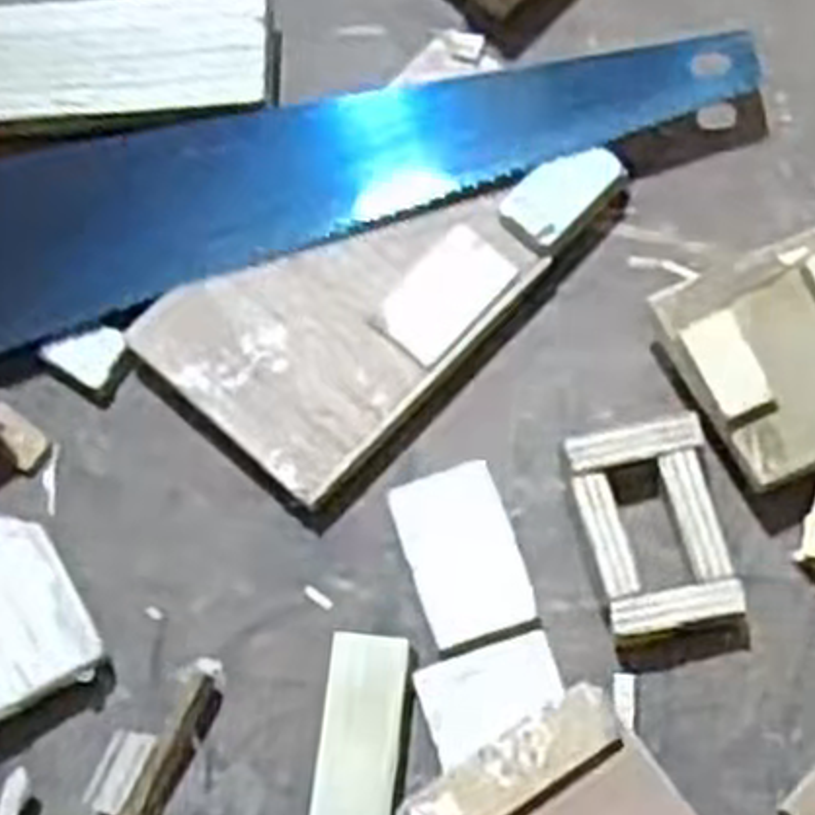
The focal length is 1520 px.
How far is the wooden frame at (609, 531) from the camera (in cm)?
66.4
